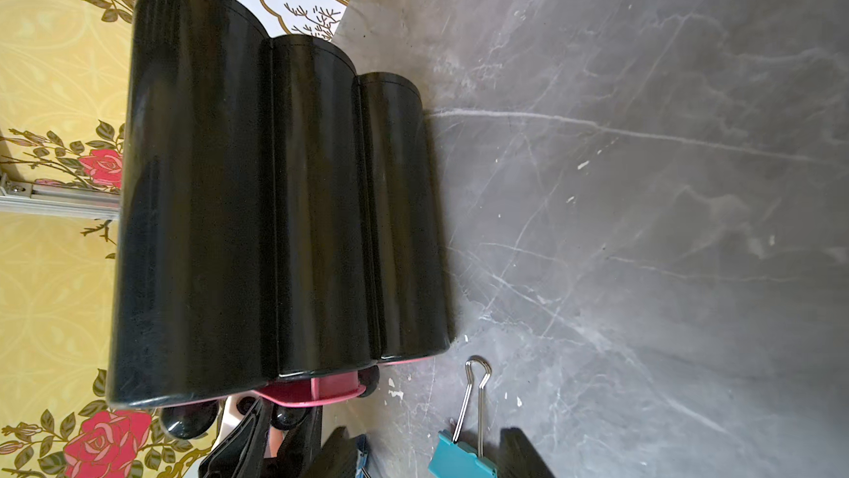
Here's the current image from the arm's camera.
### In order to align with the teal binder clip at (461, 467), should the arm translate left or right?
From what I can see, right.

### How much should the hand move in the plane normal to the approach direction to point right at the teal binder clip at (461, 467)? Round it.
It's 3 cm to the right and 12 cm down in the gripper's frame.

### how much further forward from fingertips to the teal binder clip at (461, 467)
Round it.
The teal binder clip at (461, 467): 7 cm.

